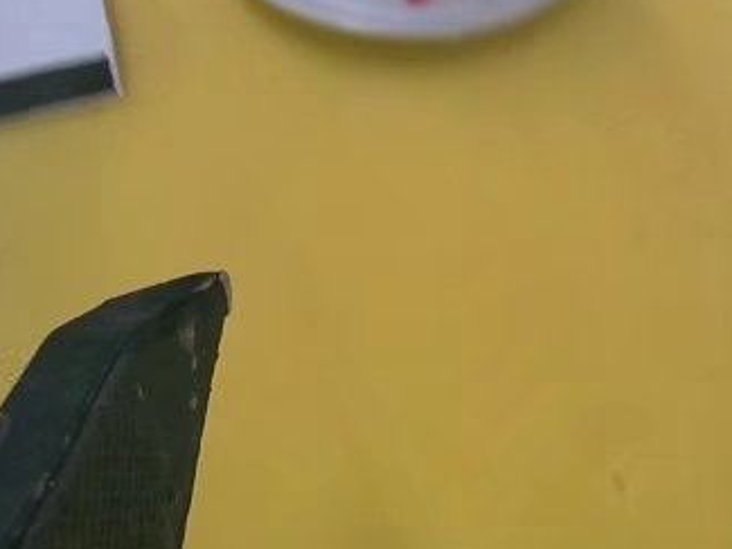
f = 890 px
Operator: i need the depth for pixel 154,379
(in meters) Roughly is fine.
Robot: 0.08 meters
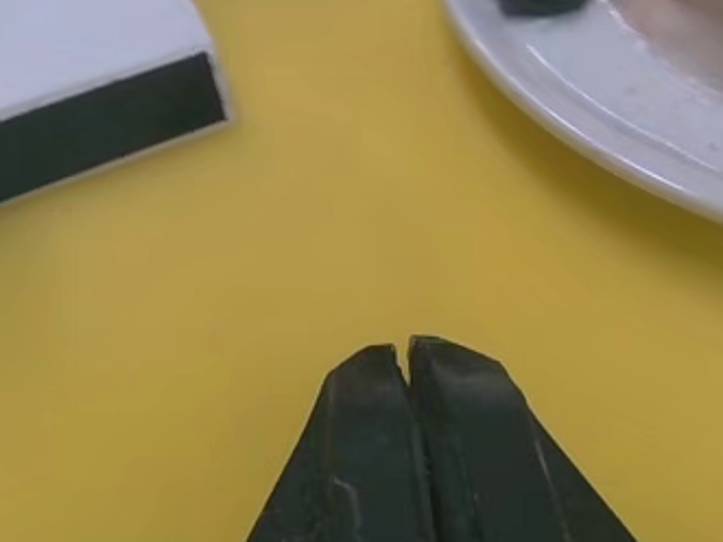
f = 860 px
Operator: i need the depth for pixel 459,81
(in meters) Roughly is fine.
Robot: 0.14 meters
